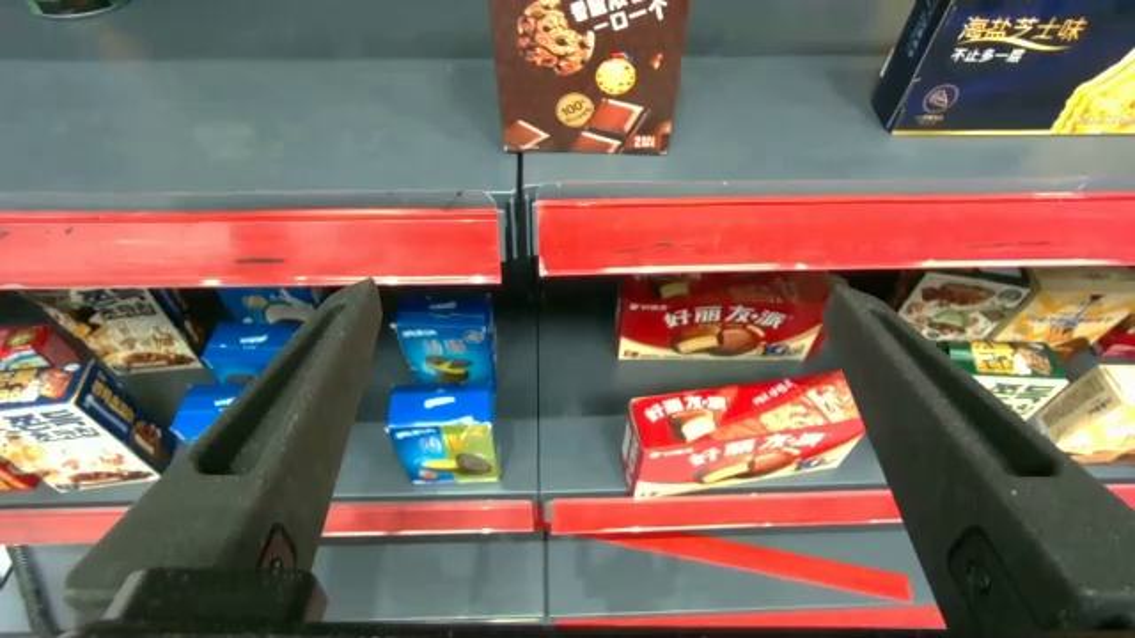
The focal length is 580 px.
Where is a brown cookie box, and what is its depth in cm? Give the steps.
Pixel: (586, 71)
Opposite edges: (497, 77), (680, 77)
Size in pixels = 680 − 497 = 183 px
True size ≈ 9.1 cm
Depth = focal length × true size ÷ size in pixels = 580 × 9.1 ÷ 183 = 28.8 cm
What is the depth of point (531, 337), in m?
0.720
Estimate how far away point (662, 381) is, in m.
0.683
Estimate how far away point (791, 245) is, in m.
0.312
